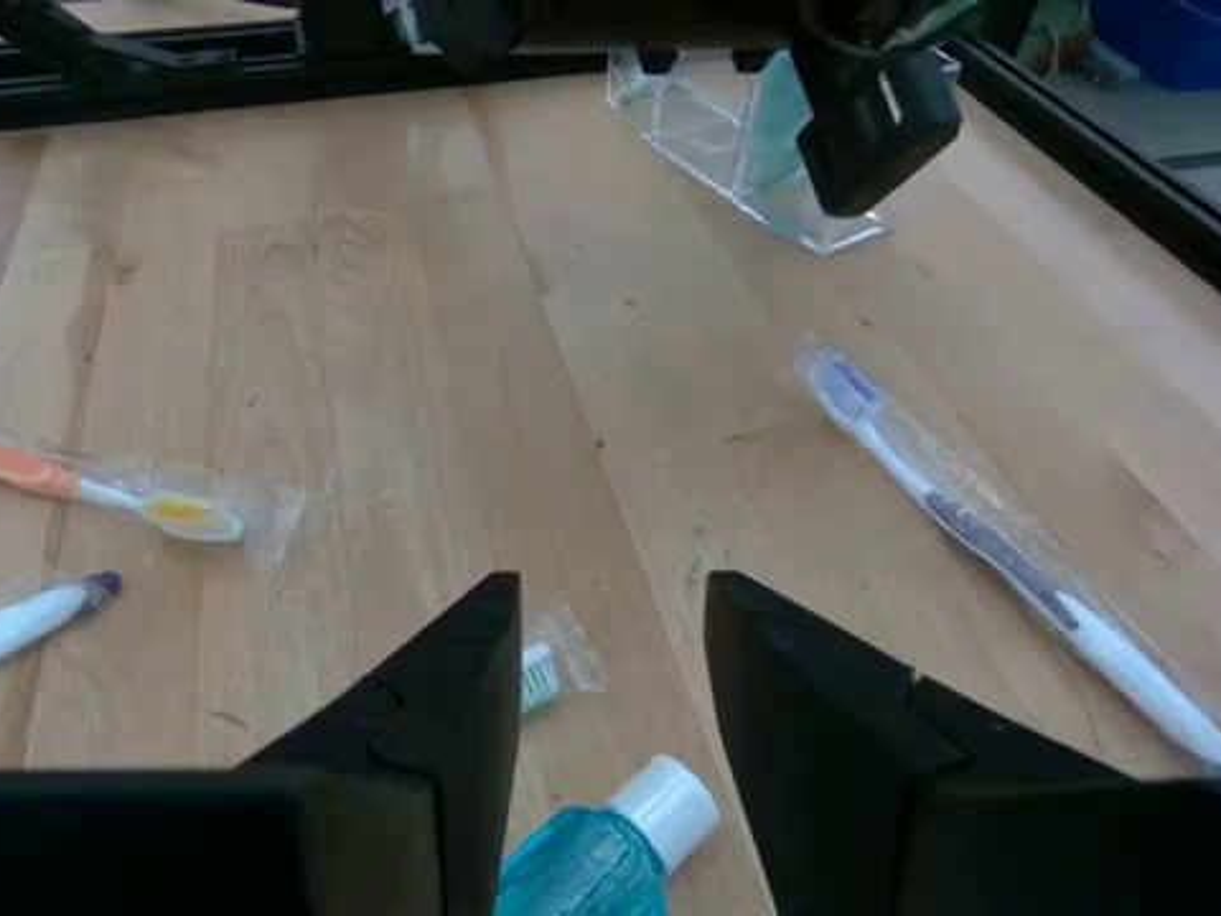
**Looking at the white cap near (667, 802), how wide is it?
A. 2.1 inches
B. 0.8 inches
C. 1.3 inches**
B

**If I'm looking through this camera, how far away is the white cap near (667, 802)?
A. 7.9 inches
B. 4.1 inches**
A

